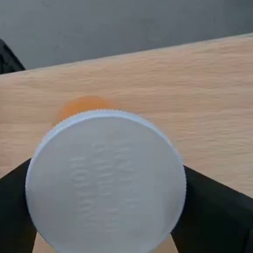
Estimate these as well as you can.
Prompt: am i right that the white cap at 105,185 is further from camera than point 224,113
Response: No

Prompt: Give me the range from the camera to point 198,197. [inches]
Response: 3.2 in

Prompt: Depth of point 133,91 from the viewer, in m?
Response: 0.144 m

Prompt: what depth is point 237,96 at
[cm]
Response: 14.7 cm

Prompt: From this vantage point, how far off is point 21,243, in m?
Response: 0.075 m

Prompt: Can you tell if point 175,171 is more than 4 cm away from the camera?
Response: Yes

